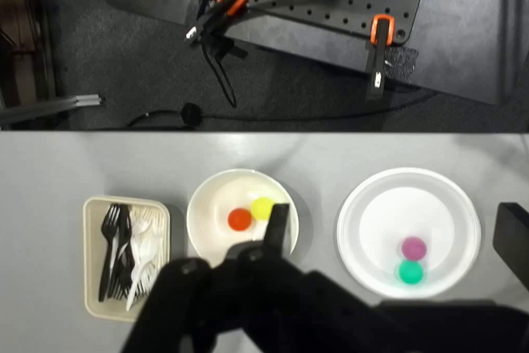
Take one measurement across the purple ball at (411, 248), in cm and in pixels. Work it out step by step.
True size ≈ 3.9 cm
Edge pixels: (401, 248), (426, 248)
Size in pixels = 426 − 401 = 25 px
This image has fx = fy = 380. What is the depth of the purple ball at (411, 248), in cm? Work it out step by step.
Distance = focal length × true size ÷ size in pixels = 380 × 3.9 ÷ 25 = 59.3 cm
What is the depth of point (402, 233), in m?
0.640
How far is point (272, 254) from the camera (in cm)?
11.8
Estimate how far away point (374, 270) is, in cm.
64.5
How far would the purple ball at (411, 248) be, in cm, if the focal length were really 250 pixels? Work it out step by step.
Distance = focal length × true size ÷ size in pixels = 250 × 3.9 ÷ 25 = 39.0 cm
